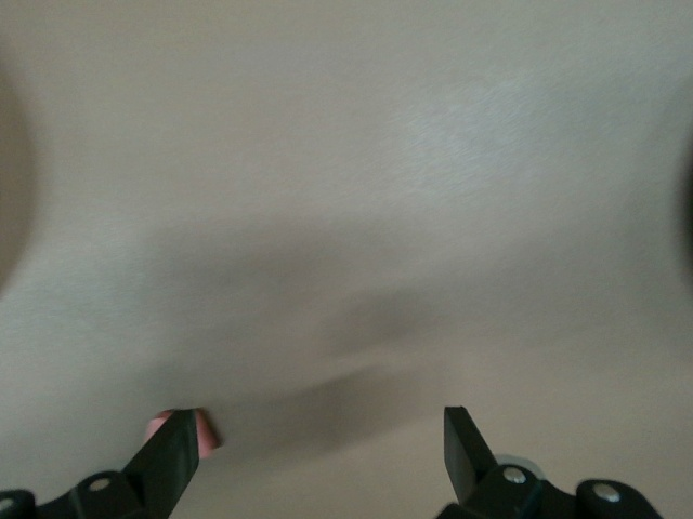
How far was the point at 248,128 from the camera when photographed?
20.8cm

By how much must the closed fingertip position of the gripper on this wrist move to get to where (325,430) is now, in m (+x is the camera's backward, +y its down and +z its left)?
(-0.063, 0.033, 0.002)

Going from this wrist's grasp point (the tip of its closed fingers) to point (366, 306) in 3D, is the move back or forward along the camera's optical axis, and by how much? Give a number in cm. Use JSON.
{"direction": "forward", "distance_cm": 5.5}

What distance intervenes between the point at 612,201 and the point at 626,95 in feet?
0.17

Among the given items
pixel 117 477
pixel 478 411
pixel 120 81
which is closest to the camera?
pixel 117 477

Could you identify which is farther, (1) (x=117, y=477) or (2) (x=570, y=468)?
(2) (x=570, y=468)

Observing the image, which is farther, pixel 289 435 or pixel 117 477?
pixel 289 435

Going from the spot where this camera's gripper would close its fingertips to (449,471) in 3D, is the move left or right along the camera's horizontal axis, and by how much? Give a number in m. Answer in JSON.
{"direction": "right", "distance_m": 0.045}

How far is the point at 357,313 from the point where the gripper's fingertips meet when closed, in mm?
66

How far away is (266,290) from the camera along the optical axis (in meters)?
0.22

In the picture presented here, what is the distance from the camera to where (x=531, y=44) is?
0.20 metres

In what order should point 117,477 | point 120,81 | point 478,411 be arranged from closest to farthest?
point 117,477 < point 120,81 < point 478,411

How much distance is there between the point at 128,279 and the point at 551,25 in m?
0.25

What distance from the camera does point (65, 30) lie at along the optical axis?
201 mm

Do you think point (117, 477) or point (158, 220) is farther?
point (158, 220)

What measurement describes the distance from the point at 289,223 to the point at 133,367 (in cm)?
11.4

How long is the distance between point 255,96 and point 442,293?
0.450 feet

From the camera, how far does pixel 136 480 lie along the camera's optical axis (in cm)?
11.2

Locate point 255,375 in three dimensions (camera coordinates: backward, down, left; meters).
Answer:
(-0.223, 0.061, 0.050)

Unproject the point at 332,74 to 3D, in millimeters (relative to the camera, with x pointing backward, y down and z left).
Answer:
(-205, -92, 8)

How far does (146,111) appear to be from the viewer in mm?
206

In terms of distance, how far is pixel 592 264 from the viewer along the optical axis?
21.7cm

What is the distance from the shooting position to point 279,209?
213 millimetres

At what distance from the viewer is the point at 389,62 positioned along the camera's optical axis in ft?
0.67

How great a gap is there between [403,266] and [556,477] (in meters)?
0.15

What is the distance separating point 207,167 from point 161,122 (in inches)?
1.22

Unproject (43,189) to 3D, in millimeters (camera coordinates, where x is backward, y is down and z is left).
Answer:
(-211, -36, 155)
